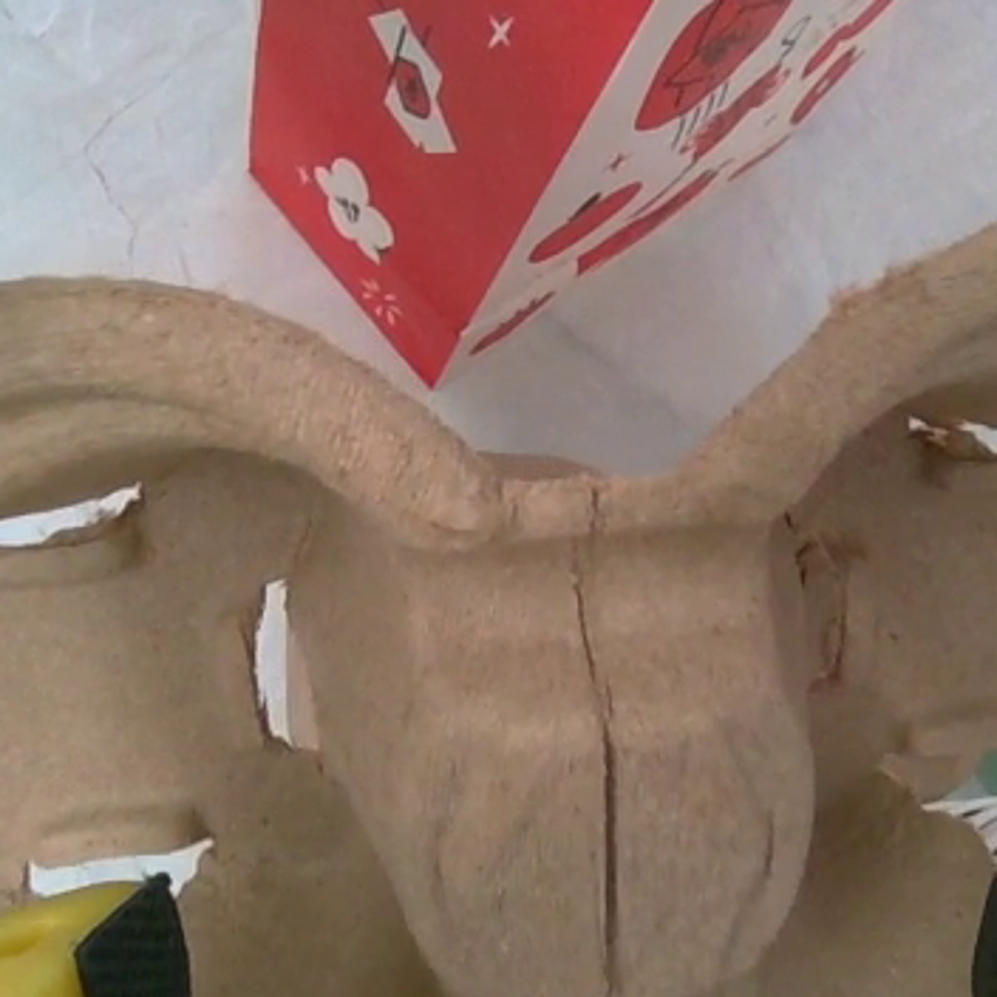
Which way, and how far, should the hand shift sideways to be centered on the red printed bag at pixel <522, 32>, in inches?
Left 0.5 inches.
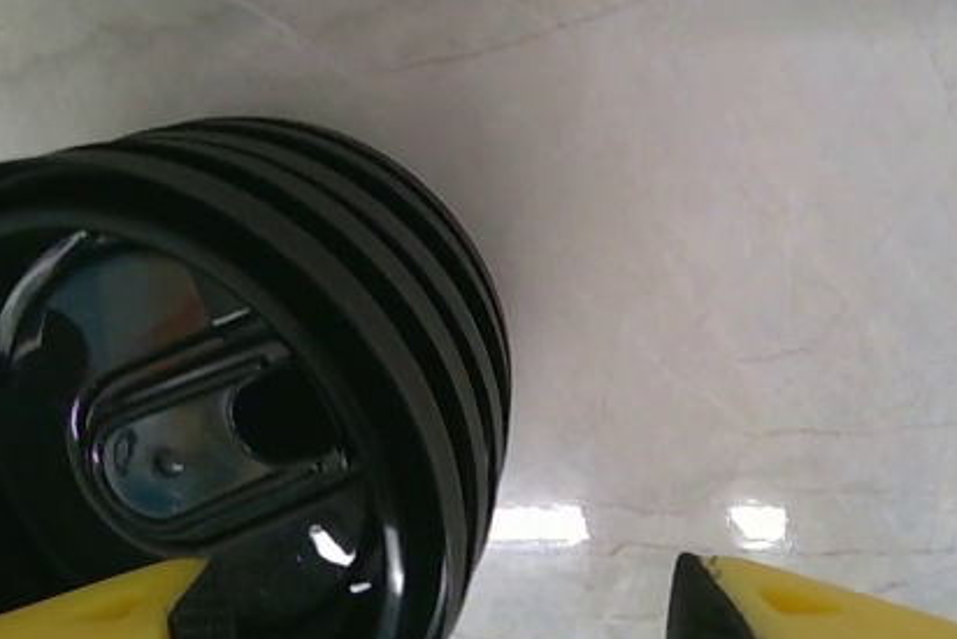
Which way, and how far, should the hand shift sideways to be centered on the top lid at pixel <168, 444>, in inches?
Left 1.5 inches.
